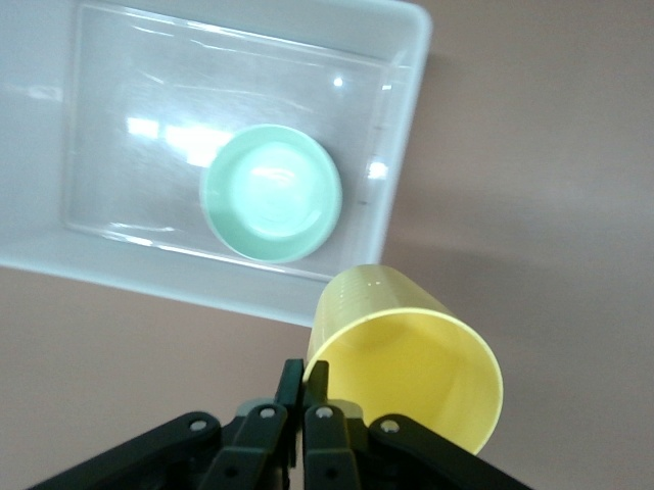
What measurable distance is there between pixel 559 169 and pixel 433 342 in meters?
0.282

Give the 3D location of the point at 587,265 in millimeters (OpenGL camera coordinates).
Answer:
(260, -17, -398)

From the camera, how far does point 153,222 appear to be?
0.398 metres

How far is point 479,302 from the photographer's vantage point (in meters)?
0.408

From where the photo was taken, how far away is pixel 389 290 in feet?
0.531

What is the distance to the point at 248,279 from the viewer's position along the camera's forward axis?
37.6 centimetres

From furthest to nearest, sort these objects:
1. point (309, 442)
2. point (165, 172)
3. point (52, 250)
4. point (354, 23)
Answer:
1. point (165, 172)
2. point (52, 250)
3. point (354, 23)
4. point (309, 442)

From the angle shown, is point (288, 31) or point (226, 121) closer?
point (288, 31)

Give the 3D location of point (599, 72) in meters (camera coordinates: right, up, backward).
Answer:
(0.249, 0.163, -0.363)

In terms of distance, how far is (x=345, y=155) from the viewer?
38.2 centimetres

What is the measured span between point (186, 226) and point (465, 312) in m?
0.299

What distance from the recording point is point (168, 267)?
37.0 cm

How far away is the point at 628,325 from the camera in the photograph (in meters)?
0.409

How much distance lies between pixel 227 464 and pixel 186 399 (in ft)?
1.290

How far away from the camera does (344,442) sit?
100mm

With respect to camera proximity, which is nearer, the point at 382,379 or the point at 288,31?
the point at 382,379

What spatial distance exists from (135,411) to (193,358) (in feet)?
0.316
